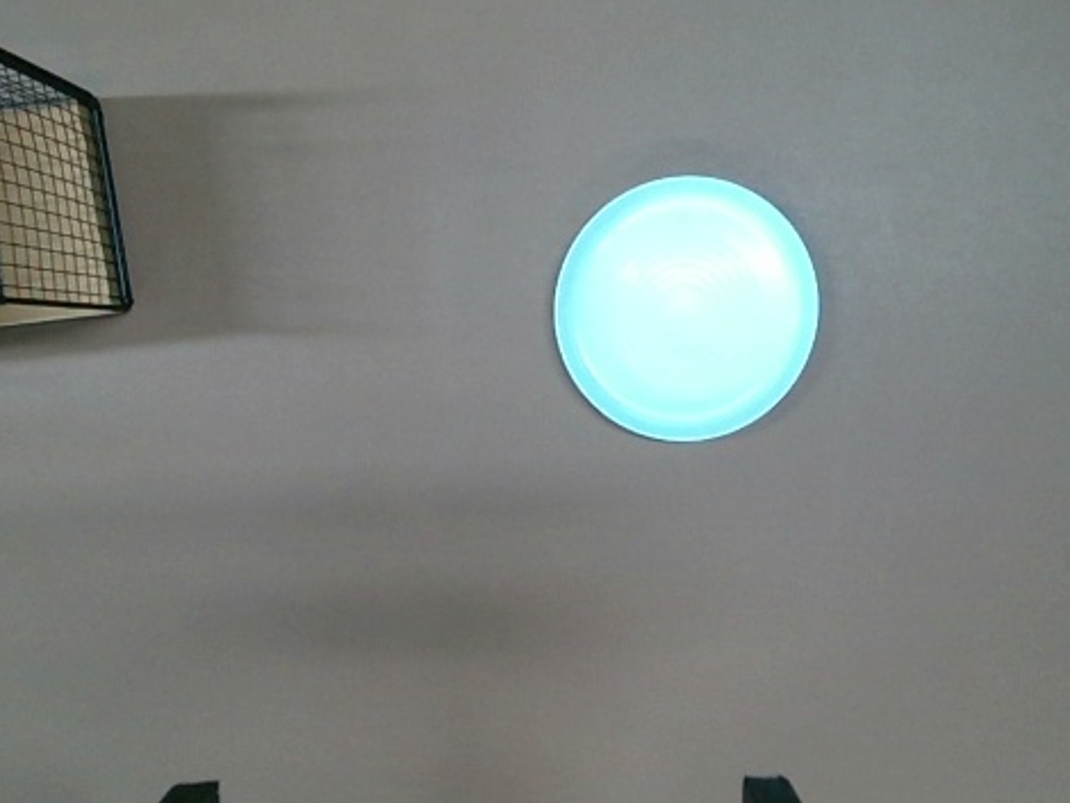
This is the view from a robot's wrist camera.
### Estimate the camera's range to the plate. Measure in metres. Just the number.
0.633

### What does the plate measure across in metres? Just the number.
0.188

